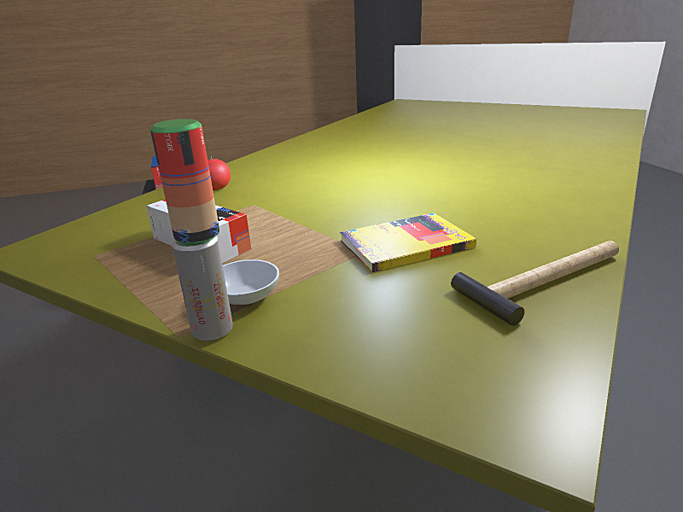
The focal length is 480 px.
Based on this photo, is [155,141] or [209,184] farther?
[209,184]

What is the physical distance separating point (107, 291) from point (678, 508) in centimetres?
133.3

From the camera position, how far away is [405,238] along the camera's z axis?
822 millimetres

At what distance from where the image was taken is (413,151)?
1396 millimetres

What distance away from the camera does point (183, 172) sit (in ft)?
1.679

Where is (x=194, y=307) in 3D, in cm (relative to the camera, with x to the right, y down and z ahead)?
(-18.0, 6.3, 58.4)

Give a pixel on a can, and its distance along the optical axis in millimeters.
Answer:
(204, 289), 573 millimeters

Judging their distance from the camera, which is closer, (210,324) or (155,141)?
(155,141)

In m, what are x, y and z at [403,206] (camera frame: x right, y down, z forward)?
(0.129, -0.103, 1.002)

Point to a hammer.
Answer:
[527, 282]

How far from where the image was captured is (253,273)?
736 millimetres

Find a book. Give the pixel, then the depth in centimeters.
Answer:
(405, 241), 81.0 centimeters

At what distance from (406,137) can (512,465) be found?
4.143 ft

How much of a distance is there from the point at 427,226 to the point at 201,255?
0.445m

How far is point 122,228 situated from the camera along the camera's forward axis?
0.965 metres

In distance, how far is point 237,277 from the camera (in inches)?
28.82

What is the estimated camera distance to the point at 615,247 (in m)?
0.749

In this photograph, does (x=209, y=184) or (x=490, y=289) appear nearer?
(x=209, y=184)

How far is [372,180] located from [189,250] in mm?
693

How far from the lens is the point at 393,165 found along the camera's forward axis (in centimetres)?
128.0
